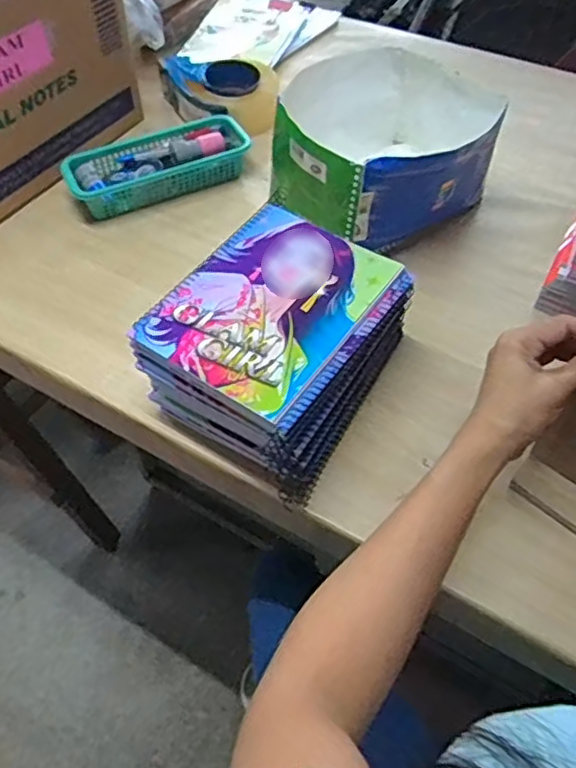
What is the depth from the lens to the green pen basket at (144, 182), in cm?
79.7
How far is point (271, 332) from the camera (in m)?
0.520
